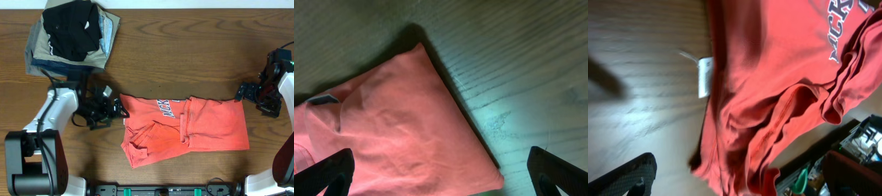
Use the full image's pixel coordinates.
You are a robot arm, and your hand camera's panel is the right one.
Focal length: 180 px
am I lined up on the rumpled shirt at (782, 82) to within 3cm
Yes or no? No.
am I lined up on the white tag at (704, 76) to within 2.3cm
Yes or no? No.
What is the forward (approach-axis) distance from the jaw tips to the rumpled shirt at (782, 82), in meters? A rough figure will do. 0.08
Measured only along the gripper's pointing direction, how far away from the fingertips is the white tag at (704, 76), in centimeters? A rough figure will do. 5
